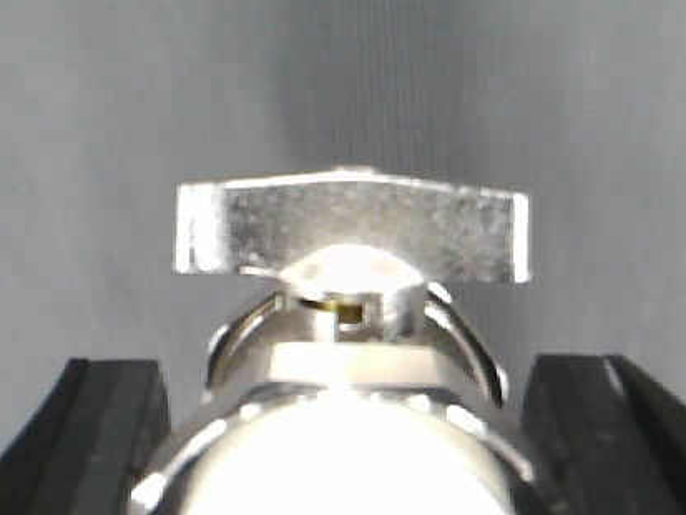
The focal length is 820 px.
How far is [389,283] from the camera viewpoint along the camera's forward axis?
0.116 meters

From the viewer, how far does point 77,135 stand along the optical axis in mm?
255

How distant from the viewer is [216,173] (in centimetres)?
25.7

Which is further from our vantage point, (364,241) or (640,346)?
(640,346)

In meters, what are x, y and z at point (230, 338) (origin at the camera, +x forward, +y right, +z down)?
(0.127, -0.017, 0.012)

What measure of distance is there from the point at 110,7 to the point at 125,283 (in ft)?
0.283

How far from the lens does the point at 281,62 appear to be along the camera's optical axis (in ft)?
0.825

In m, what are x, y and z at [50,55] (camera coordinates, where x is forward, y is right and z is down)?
(0.254, -0.091, -0.063)

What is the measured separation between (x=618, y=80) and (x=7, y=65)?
190 millimetres

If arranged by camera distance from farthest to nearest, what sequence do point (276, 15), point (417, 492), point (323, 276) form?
point (276, 15)
point (323, 276)
point (417, 492)

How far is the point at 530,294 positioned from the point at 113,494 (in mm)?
189

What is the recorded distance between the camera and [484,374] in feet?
0.437

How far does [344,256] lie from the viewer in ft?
0.384

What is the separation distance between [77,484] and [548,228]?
0.635 ft

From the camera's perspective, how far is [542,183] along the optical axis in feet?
0.839

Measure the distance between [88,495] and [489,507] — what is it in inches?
1.62

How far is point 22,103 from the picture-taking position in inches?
10.05

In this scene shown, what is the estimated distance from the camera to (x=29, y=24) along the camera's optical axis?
10.01 inches

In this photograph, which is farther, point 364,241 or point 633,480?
point 364,241

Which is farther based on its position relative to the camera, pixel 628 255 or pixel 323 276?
pixel 628 255

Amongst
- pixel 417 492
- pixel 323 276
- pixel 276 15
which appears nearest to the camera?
pixel 417 492

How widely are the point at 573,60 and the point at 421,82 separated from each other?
4.8 cm

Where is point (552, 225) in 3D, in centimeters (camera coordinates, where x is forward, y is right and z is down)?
(25.6, 6.5, -1.0)
